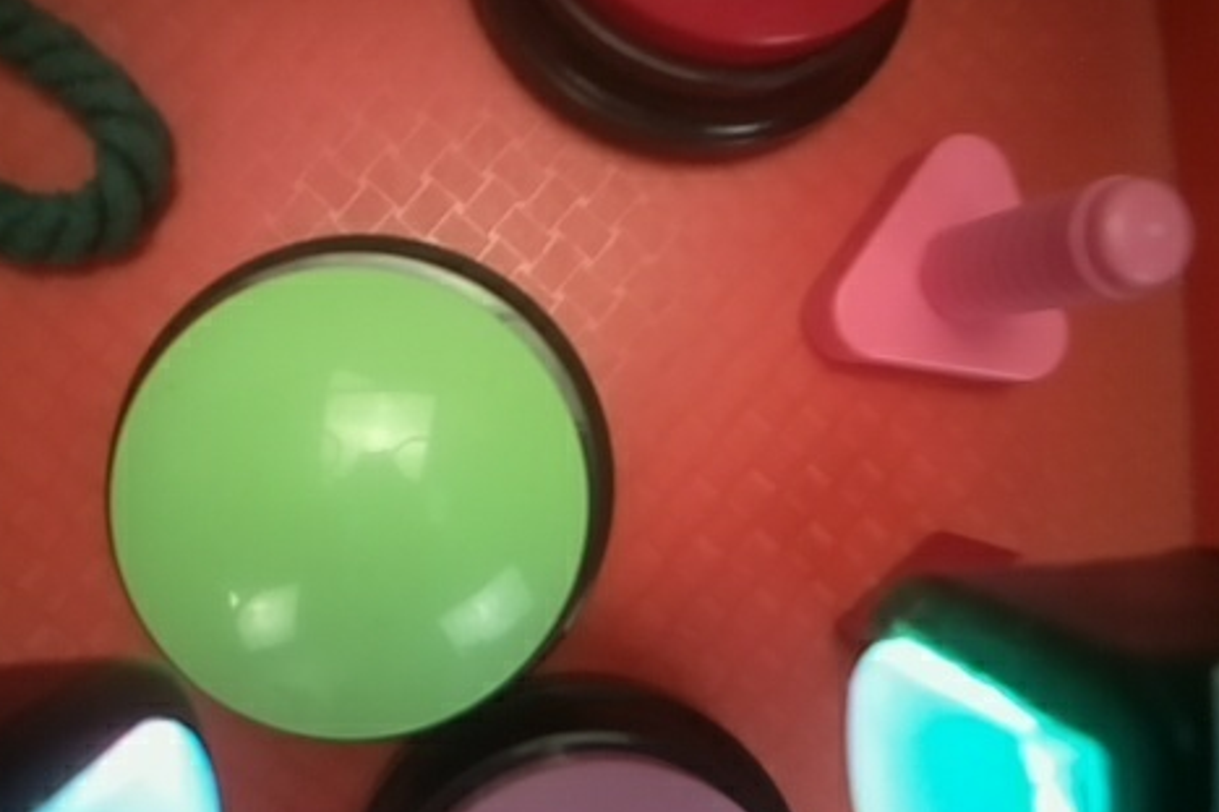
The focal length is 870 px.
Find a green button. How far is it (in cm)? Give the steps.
Position in the image: (364, 455)
Opposite edges: (189, 321), (529, 661)
Span in pixels = sqrt((529 - 189)**2 + (661 - 321)**2) = 481 px
Real span ~ 7.2 cm
Distance = focal length * real span / span in pixels = 870 * 7.2 / 481 = 13.0 cm
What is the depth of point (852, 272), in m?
0.156
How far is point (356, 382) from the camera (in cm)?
12.7
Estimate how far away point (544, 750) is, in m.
0.139
